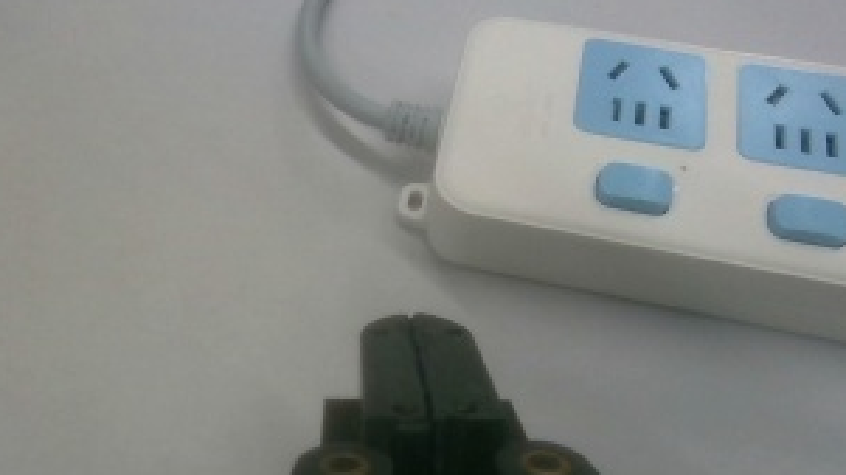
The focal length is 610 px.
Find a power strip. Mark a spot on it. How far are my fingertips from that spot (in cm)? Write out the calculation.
Where the fingertips would meet: at (404, 358), depth ≈ 11.2 cm
Power strip: at (706, 181), depth ≈ 15.3 cm
Forward = object depth - fingertip depth = 15.3 - 11.2 = 4.1 cm
Right of the fingertips ≈ 7.9 cm
Down from the fingertips ≈ -4.2 cm
Distance = √(forward² + right² + down²) = √(4.1² + 7.9² + (-4.2)²) = 9.8 cm
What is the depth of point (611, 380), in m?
0.17
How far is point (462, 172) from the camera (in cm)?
15.7
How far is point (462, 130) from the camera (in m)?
0.16
